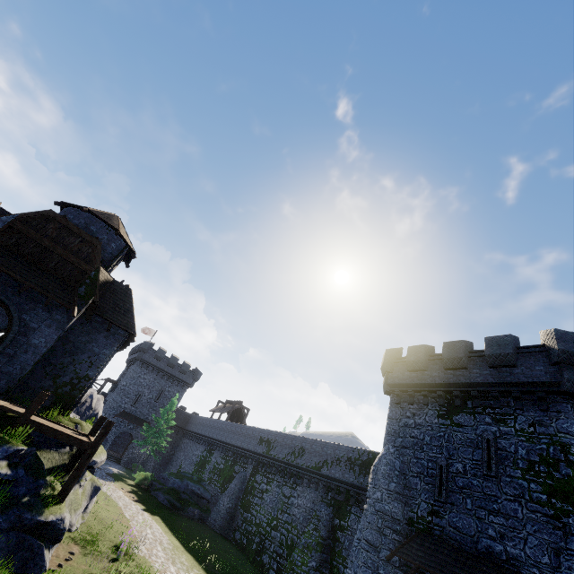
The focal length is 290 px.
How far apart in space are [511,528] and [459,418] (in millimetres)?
5059

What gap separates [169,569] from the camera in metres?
15.5

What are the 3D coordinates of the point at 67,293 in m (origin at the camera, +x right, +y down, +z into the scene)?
(-11.92, 0.37, 15.60)

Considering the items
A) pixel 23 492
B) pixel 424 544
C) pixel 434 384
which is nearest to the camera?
pixel 23 492

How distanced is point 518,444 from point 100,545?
21351 mm

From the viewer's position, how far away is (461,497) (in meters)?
14.4

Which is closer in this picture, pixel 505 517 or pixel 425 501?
pixel 505 517

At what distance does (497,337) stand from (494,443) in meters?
5.70

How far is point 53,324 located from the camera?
15.1 metres

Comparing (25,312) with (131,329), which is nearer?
(25,312)

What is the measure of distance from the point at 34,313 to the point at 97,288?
10.00 feet

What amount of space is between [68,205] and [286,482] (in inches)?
1178

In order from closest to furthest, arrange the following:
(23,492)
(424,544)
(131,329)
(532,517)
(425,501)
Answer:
(23,492) → (532,517) → (424,544) → (425,501) → (131,329)

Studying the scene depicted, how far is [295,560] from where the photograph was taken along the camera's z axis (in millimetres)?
20219

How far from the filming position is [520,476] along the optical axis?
13.2m

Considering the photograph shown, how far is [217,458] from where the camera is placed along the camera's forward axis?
127 ft

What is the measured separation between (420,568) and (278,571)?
1425 cm

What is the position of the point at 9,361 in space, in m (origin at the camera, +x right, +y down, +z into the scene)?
(-13.32, 3.59, 13.77)

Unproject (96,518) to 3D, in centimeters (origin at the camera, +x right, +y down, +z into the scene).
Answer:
(-1139, 1386, 1716)

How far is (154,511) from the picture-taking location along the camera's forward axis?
84.0ft

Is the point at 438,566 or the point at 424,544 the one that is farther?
the point at 424,544

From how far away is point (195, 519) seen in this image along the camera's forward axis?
94.6ft

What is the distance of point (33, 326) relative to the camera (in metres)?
14.7
